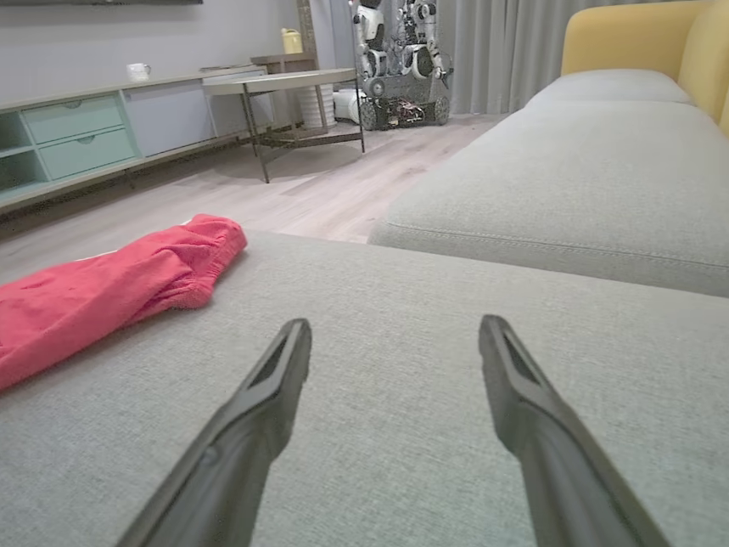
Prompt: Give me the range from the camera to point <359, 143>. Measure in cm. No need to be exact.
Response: 285 centimeters

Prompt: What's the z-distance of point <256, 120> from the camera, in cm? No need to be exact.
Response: 286 centimeters

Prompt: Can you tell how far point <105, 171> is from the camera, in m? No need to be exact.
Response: 2.05 meters

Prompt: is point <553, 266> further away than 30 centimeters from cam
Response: Yes

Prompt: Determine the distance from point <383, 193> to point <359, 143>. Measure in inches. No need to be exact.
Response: 45 inches

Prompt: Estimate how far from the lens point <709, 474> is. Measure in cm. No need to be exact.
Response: 16 centimeters

